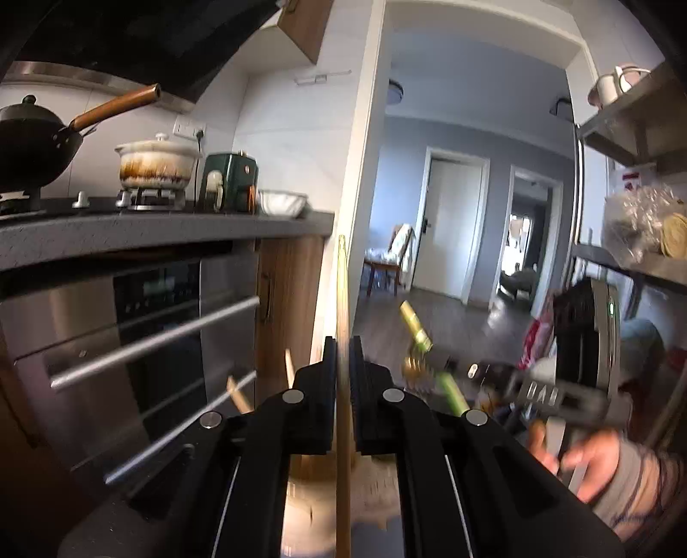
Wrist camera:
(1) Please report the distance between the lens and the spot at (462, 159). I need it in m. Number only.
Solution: 3.14
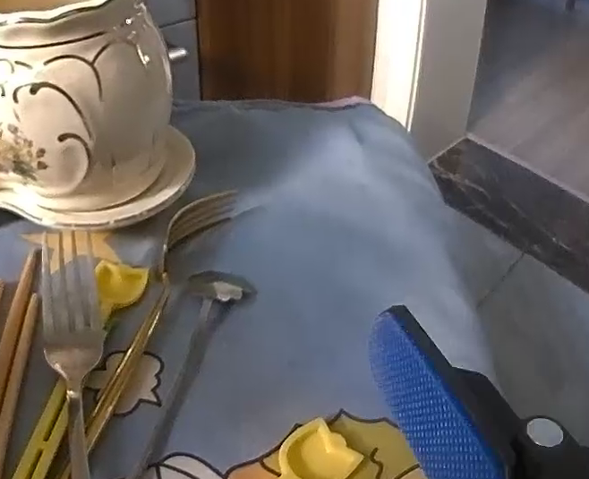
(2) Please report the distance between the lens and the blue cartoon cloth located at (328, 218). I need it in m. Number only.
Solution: 0.28
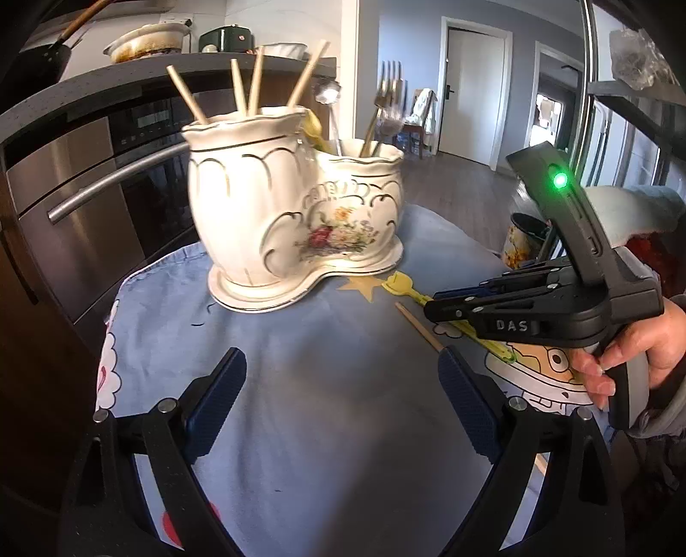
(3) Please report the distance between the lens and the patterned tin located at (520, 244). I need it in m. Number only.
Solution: 0.89
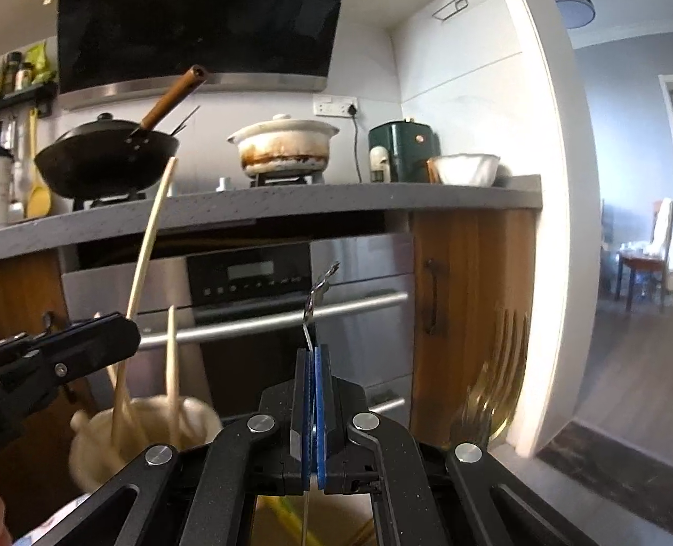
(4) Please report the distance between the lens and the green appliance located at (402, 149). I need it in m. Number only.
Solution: 0.97
